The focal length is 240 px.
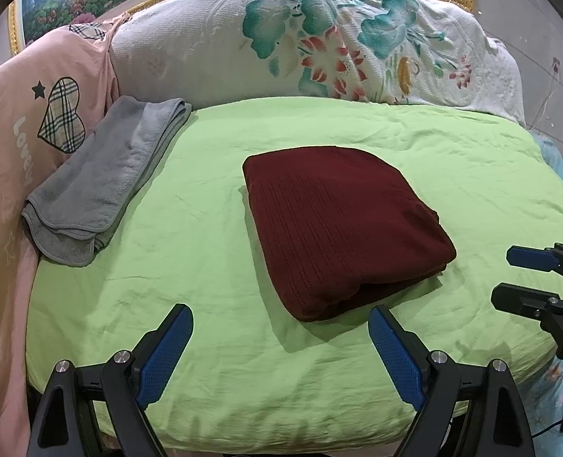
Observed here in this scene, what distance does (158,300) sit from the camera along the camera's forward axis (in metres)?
0.274

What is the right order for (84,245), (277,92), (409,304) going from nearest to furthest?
(409,304) < (84,245) < (277,92)

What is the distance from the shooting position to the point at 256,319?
255 mm

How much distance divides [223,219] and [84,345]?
0.290 m

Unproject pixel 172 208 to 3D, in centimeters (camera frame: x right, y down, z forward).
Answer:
(-19.1, -3.7, 39.6)

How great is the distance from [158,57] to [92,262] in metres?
0.572

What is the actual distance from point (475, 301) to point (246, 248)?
32.8 centimetres

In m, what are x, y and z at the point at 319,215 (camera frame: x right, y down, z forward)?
(0.041, -0.014, 0.261)

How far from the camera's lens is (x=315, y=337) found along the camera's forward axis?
9.28 inches

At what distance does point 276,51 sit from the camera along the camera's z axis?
0.519 meters

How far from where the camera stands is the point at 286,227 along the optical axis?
260 mm

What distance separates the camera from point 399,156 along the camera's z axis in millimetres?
467

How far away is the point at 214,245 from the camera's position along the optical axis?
0.331m

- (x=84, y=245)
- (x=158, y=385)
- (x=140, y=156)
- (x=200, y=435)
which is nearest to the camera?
(x=158, y=385)

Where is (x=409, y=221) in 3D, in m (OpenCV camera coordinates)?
(0.154, -0.010, 0.261)

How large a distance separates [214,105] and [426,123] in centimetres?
60.0

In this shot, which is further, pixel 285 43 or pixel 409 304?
pixel 285 43

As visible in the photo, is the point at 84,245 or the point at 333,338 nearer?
the point at 333,338

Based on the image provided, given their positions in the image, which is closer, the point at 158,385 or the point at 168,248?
the point at 158,385

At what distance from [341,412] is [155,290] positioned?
0.269m

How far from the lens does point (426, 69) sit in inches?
21.61

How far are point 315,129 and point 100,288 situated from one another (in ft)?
1.761

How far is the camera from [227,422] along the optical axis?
18.1 centimetres
